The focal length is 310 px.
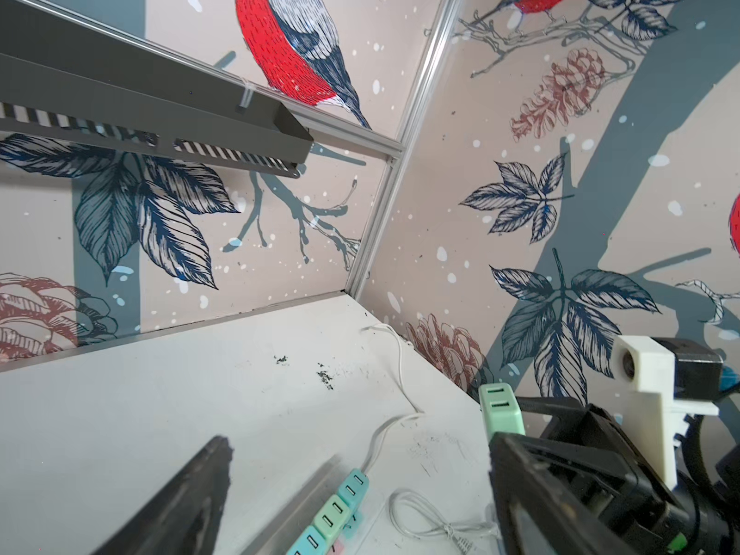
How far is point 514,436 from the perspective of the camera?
0.229m

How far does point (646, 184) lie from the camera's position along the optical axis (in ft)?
1.744

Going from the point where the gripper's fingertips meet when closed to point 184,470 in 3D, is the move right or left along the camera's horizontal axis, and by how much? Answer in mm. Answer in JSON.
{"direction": "left", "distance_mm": 42}

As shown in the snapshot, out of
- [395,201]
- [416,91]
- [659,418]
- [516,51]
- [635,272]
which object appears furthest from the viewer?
[395,201]

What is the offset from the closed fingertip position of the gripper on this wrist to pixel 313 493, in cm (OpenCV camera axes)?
(-7.2, 22.3, 32.9)

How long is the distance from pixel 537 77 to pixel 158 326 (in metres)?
0.867

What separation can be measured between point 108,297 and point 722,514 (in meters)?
0.739

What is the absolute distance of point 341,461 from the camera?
47.7 centimetres

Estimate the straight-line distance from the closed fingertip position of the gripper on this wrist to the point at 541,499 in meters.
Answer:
0.049

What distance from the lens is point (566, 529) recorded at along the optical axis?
6.4 centimetres

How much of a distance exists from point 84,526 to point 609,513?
46.5 centimetres

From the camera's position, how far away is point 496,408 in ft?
0.801

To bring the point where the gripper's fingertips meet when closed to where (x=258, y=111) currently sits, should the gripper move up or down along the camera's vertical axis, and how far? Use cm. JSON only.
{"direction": "up", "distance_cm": 29.7}

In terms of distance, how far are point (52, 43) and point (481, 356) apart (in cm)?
85.0

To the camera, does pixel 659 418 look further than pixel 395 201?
No

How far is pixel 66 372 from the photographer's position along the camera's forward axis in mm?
434

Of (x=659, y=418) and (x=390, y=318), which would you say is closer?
(x=659, y=418)

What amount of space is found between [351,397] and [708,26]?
779mm

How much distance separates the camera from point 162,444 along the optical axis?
404 millimetres

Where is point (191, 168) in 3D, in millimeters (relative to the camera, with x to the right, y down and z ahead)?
(-301, -173, 510)

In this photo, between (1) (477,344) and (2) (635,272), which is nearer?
(2) (635,272)

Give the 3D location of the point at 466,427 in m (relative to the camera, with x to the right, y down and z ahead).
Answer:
(0.193, 0.280, 0.642)

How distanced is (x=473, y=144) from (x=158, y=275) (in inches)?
27.42

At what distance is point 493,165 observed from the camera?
2.253 ft

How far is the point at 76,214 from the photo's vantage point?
42.6 cm

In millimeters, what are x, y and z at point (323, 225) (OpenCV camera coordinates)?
(-120, -127, 796)

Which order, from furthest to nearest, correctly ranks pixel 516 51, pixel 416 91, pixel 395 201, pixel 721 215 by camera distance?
pixel 395 201
pixel 416 91
pixel 516 51
pixel 721 215
